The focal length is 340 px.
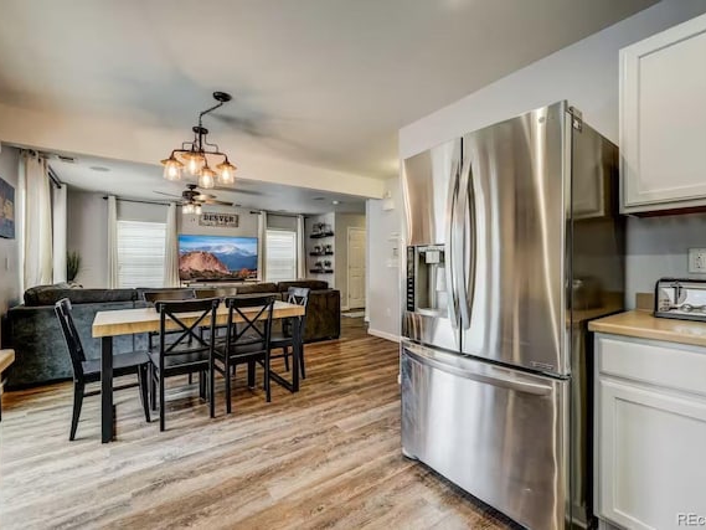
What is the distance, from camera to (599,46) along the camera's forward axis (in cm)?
205

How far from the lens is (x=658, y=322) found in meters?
1.46

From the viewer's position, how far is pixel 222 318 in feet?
9.54

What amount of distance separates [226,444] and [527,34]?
126 inches

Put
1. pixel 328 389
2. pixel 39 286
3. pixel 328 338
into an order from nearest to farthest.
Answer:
pixel 328 389, pixel 39 286, pixel 328 338

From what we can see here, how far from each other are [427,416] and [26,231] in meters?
4.55

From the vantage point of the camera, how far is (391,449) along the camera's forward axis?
2184 mm

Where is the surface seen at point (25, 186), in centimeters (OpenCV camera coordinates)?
(-358, -86, 385)

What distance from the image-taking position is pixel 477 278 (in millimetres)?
1627

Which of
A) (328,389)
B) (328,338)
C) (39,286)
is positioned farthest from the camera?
(328,338)

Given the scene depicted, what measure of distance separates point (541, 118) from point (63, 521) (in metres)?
2.78

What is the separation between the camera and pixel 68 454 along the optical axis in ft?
7.07

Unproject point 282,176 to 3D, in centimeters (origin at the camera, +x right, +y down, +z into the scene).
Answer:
(-94, -118, 462)

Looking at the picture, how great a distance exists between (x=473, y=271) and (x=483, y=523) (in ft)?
3.84

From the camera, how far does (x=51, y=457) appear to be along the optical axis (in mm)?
2125

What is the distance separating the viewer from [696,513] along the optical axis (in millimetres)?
1176

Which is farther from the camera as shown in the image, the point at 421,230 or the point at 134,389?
the point at 134,389

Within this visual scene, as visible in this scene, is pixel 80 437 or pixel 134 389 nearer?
pixel 80 437

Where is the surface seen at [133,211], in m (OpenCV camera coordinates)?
(-4.34, -1.06, 6.91)

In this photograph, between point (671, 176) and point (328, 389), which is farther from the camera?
point (328, 389)

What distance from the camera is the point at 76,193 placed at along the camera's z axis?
21.0ft

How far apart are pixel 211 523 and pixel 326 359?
8.64 feet

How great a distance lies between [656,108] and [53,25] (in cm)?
324
